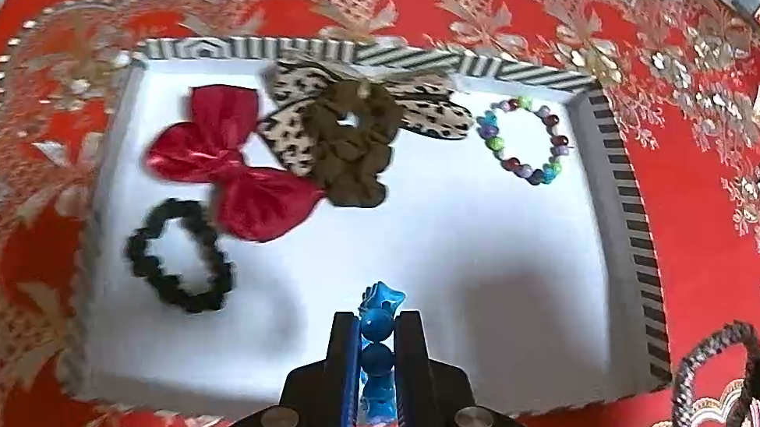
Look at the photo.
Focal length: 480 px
Suppose the brown scrunchie at (349, 156) is dragged straight away from the black scrunchie at (189, 212). Which way does it move in the camera's view, left or right? right
Suppose the planner flips the frame vertically. Which side, right or left, holds the red bow? left
For someone standing across from the camera and looking straight back at it, is the black scrunchie at (189, 212) to the left or right of the brown scrunchie at (349, 156)? right
With x growing to the right, is centre_x minus the red bow's x less than zero? no
